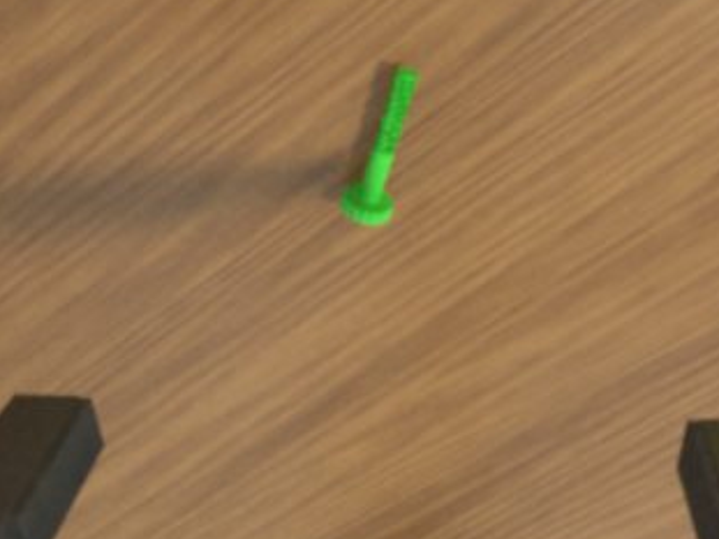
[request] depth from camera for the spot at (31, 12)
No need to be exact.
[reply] 16 cm or so.
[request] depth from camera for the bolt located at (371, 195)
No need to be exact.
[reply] 18 cm or so.
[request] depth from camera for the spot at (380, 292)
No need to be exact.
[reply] 20 cm or so.
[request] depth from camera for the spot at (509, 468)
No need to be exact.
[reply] 25 cm or so.
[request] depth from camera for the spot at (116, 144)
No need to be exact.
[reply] 18 cm or so.
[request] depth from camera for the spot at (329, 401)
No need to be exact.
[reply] 23 cm or so.
